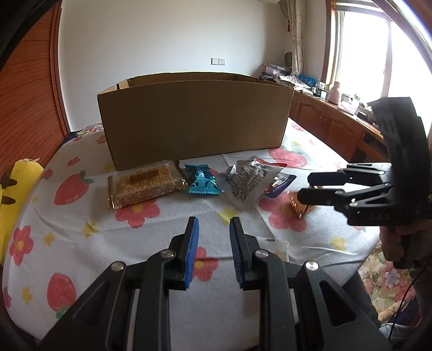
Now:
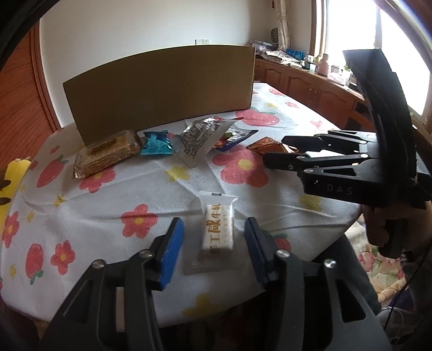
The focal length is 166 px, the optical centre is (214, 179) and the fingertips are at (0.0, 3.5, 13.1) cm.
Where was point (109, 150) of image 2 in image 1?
[151, 182]
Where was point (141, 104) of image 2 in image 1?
[183, 134]
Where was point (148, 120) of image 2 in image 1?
[186, 151]
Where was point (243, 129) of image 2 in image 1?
[283, 173]
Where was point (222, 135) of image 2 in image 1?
[270, 182]
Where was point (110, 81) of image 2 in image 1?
[152, 105]
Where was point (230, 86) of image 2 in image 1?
[267, 125]
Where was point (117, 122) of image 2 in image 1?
[153, 148]
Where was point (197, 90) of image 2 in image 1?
[238, 127]
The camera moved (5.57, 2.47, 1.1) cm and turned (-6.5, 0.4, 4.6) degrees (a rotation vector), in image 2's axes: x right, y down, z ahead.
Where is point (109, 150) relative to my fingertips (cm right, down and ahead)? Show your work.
In image 1: (151, 182)
Lens distortion: too large to triangulate
Estimated depth ~ 17.4 cm
Right of the camera ~ -13.1 cm
Down from the camera ~ -3.6 cm
Offset = (right, down, depth) - fingertips = (-13.1, -3.6, 17.4) - (0.0, 3.5, 13.1) = (-13.1, -7.1, 4.3) cm
Between the fingers? no
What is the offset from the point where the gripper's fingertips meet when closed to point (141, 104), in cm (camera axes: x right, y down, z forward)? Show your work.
In image 1: (183, 134)
Lens distortion: too large to triangulate
Estimated depth ~ 20.8 cm
Right of the camera ~ -10.7 cm
Down from the camera ~ -10.9 cm
Offset = (right, down, depth) - fingertips = (-10.7, -10.9, 20.8) - (0.0, 3.5, 13.1) = (-10.7, -14.4, 7.7) cm
Between the fingers? no
